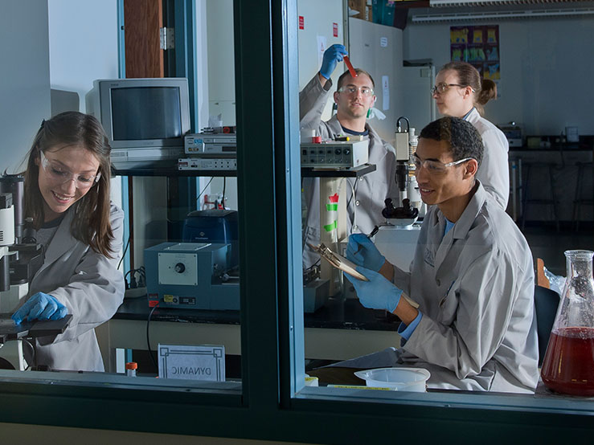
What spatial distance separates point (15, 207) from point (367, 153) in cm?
103

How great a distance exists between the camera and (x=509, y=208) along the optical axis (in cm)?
212

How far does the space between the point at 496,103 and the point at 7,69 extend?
5.11ft

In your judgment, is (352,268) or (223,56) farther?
(352,268)

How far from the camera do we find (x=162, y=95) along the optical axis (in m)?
3.36

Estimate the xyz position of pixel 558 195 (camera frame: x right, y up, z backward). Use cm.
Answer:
(73, 8, -270)

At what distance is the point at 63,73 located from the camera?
10.8ft

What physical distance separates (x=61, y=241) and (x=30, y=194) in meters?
0.15

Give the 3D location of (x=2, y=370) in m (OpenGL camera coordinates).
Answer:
(-0.45, -0.22, -1.42)

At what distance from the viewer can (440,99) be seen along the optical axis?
7.70 ft

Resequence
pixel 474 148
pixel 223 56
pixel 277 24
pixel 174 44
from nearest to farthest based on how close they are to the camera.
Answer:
pixel 277 24 < pixel 223 56 < pixel 474 148 < pixel 174 44

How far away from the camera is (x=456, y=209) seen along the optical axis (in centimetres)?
205

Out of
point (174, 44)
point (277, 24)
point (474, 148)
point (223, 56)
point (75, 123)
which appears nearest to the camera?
point (277, 24)

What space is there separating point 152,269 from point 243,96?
1365 millimetres

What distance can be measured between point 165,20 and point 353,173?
143 cm

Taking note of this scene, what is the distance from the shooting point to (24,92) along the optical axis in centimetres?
313

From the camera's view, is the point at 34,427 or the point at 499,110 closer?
the point at 34,427

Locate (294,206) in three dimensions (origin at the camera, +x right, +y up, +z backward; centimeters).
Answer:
(0, 2, -128)

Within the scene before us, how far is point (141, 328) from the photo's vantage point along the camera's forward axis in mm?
2260

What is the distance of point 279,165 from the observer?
49.4 inches

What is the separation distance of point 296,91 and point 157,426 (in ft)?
1.62

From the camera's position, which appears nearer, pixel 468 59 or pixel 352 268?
pixel 352 268

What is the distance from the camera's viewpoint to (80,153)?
242cm
